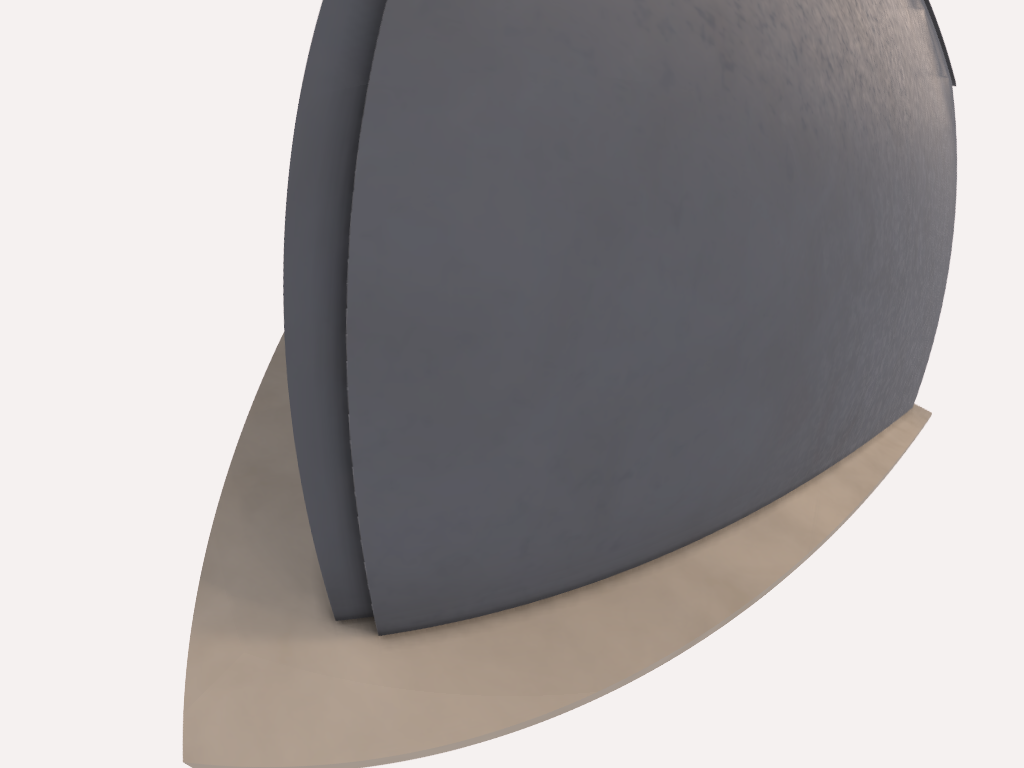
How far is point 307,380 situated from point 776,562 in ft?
4.037

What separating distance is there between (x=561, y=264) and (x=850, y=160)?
1.053 m

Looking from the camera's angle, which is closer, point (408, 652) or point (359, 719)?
point (359, 719)

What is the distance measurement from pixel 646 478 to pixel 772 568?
587 mm

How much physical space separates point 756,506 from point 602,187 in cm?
116.0

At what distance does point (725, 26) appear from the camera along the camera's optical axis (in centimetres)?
43.0

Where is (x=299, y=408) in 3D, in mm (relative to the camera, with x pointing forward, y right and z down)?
(473, -281, 32)

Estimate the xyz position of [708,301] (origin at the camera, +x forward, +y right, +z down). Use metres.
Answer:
(0.636, 0.349, -0.146)

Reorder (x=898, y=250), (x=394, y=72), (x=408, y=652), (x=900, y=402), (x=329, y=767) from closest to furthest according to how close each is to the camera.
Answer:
(x=394, y=72), (x=329, y=767), (x=408, y=652), (x=898, y=250), (x=900, y=402)

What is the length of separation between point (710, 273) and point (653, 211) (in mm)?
177

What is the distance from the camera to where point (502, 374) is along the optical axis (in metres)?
0.522

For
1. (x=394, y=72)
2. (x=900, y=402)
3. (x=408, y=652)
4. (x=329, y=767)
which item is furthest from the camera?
(x=900, y=402)

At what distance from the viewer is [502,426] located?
1.818ft

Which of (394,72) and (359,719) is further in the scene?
(359,719)

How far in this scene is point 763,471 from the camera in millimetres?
1023

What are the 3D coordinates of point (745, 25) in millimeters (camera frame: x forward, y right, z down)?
(441, 446, -685)

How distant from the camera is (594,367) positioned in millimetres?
582

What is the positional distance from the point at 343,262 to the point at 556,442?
400 millimetres

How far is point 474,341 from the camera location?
0.488 meters

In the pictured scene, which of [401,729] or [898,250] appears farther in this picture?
[898,250]

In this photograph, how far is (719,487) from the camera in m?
0.917

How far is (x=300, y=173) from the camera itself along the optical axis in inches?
14.47

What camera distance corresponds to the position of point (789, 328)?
0.799m
